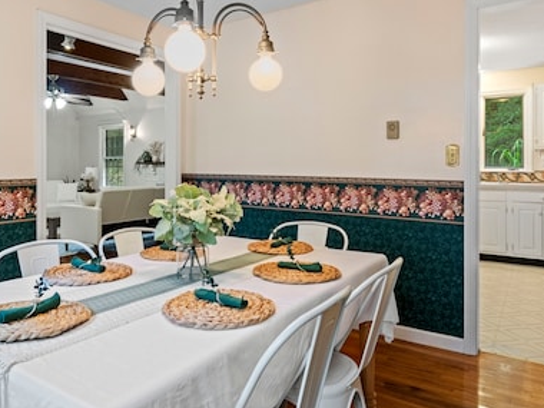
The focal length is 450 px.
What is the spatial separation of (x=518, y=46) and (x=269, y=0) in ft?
9.05

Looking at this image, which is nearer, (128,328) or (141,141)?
(128,328)

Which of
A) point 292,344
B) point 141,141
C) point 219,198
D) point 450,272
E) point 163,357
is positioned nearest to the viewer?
point 163,357

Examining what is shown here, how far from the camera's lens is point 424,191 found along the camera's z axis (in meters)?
3.08

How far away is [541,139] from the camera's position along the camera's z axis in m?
5.53

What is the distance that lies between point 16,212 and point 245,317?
2.07 meters

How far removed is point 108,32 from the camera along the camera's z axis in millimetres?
3197

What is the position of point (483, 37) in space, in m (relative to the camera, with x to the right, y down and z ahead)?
(1.94, -1.56, 4.28)

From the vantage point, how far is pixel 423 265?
10.3 ft

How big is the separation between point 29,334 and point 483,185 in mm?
5359

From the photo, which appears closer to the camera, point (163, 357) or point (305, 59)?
point (163, 357)

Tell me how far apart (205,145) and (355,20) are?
1.65 meters

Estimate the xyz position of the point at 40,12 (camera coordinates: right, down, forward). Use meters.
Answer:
(-1.53, -1.27, 2.71)

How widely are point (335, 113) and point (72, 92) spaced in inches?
209

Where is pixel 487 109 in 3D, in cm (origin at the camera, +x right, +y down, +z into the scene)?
(270, -122, 593)

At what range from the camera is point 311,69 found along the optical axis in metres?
3.42

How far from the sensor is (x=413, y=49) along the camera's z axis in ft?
10.00

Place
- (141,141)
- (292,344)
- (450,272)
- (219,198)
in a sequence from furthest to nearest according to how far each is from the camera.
(141,141)
(450,272)
(219,198)
(292,344)

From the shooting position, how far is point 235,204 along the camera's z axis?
6.00ft

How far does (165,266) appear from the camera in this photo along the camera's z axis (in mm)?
1988

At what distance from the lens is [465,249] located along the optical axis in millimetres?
2998

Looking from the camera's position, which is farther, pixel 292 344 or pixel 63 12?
pixel 63 12

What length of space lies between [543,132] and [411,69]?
10.7ft
